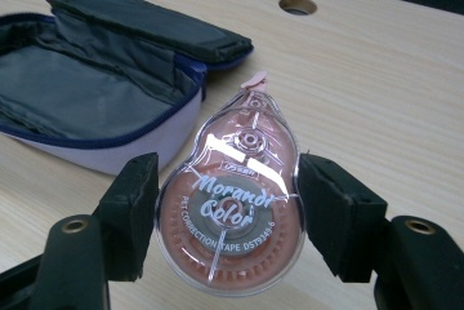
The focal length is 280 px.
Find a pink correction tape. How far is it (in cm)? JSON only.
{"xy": [231, 216], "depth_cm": 7.9}
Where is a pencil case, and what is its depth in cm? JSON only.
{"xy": [81, 79], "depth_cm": 26.4}
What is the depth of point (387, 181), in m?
0.216
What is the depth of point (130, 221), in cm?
6.8
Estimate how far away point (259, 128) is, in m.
0.096
